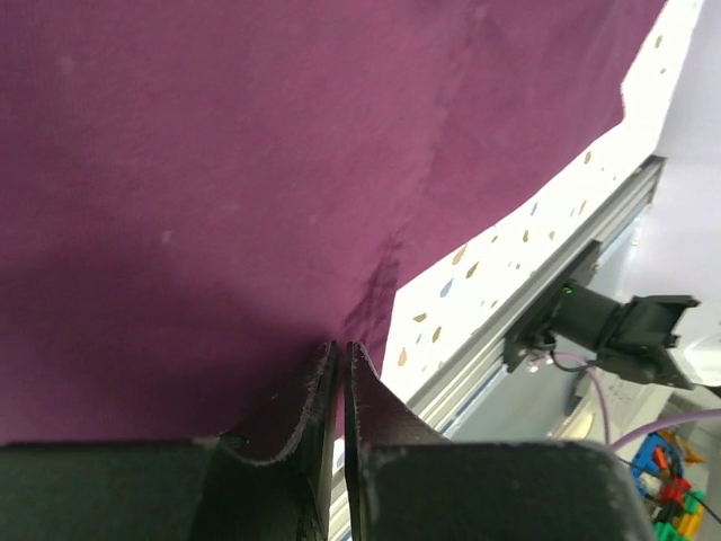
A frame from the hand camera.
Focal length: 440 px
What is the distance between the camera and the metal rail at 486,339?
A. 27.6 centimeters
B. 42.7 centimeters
B
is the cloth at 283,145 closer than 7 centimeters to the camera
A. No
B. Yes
A
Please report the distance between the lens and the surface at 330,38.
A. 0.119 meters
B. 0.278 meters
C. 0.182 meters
A
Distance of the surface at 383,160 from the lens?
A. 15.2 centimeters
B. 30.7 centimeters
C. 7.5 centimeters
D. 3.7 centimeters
A
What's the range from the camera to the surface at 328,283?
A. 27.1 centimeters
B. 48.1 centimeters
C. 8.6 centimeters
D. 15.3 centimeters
D
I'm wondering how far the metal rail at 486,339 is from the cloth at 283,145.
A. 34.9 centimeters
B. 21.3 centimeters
A
